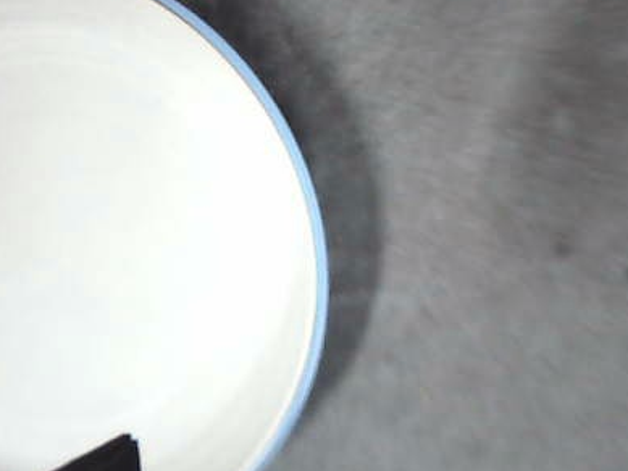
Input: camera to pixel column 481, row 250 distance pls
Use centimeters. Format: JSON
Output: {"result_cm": 23.4}
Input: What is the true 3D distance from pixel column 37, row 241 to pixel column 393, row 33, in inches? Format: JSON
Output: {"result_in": 5.7}
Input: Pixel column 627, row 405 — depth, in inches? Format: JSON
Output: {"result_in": 8.8}
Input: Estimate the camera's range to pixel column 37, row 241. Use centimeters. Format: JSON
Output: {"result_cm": 27.6}
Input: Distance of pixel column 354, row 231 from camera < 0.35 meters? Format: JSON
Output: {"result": true}
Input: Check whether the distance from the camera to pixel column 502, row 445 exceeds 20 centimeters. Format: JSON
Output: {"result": true}
